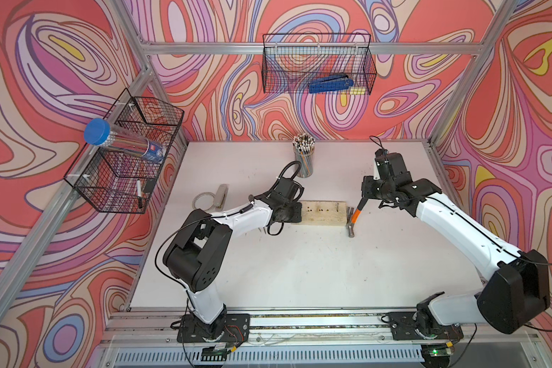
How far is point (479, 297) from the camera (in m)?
0.465
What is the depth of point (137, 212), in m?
0.700
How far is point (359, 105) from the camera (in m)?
1.133
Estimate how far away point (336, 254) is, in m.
0.895
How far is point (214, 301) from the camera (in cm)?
61.0
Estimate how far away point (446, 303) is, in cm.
59.1
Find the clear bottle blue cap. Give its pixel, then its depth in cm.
(98, 131), 63.0 cm
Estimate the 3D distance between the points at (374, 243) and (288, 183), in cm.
40.2
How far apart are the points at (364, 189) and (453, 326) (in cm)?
46.8
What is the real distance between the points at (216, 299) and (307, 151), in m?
0.567
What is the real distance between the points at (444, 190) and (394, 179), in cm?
60.4
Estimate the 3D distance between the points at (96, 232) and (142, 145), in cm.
27.4
